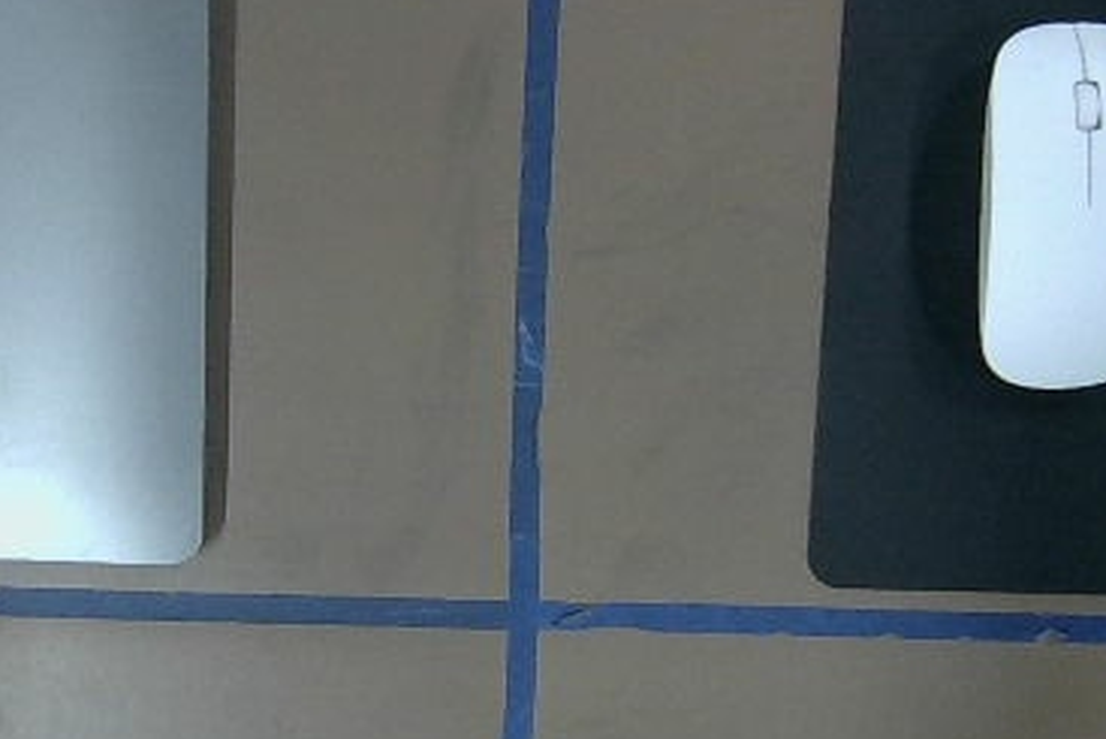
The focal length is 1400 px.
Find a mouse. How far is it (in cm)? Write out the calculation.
Pixel: (1083, 209)
Edges: (1078, 22), (1078, 387)
Apparent size = 387 - 22 = 365 px
Real size: about 11.0 cm
Depth = focal length * real size / apparent size = 1400 * 11.0 / 365 = 42.2 cm
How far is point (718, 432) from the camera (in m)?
0.45
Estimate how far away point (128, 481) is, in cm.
44.7
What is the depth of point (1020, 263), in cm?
42.3
